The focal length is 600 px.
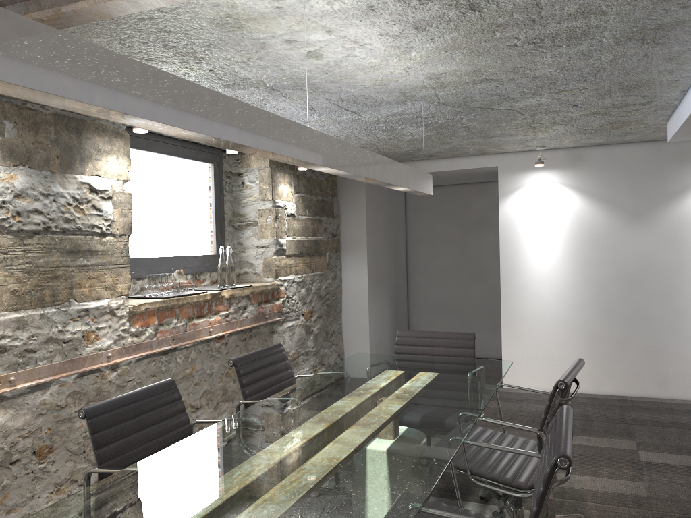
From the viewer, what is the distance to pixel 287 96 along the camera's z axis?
3144 millimetres

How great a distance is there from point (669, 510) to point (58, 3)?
3.39m

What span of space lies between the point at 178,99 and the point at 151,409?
1.39 meters

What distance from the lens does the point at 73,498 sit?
62.5 inches

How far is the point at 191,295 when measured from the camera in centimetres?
379

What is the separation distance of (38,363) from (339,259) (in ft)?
11.7

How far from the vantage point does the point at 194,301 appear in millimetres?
3779

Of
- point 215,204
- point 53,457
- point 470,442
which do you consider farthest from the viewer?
point 215,204

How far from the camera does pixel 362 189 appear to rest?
595 cm

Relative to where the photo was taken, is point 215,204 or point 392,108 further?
point 215,204

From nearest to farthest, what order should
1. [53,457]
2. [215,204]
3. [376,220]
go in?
[53,457] → [215,204] → [376,220]

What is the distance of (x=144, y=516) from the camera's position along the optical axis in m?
1.47

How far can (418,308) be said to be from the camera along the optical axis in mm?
7184

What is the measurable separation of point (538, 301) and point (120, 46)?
165 inches

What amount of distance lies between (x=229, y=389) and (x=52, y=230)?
5.94 feet

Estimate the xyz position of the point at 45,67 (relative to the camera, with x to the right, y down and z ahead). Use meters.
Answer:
(-0.49, -0.31, 0.98)

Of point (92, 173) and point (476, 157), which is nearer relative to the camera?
point (92, 173)

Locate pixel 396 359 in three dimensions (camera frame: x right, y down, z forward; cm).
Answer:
(29, 56, 337)

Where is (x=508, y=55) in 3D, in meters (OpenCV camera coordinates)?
(0.70, -0.87, 2.56)

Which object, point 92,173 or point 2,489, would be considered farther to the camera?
point 92,173

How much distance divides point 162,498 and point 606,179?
183 inches

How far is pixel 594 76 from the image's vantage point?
115 inches

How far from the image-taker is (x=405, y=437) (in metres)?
2.01
